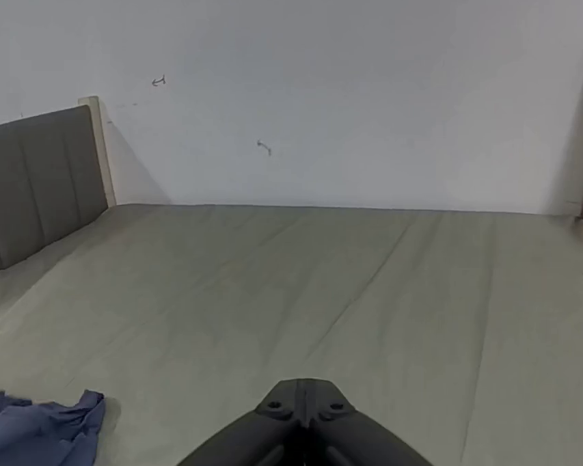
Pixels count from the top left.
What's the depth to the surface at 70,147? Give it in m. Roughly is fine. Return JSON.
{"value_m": 1.07}
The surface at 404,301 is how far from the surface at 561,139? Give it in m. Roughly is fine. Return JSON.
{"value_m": 0.70}
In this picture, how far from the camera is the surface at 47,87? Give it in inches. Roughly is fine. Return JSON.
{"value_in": 48}
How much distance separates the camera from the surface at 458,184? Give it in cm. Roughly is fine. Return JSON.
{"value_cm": 99}
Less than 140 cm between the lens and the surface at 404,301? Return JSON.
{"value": true}
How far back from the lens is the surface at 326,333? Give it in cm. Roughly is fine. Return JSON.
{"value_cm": 55}
